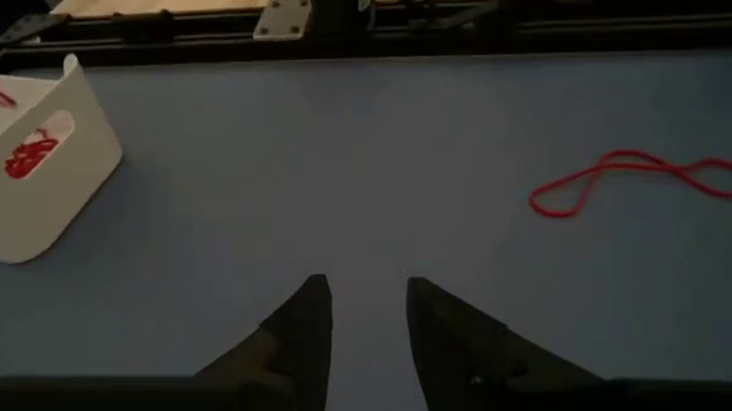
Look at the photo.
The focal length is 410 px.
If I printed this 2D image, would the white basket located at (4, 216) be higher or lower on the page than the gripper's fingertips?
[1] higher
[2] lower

1

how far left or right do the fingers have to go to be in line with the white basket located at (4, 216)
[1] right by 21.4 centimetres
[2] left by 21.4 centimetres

2

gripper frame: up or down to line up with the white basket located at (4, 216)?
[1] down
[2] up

1

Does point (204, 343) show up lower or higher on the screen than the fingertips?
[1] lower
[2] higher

1

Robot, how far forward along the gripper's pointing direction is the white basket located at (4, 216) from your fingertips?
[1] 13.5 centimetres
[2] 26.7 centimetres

1

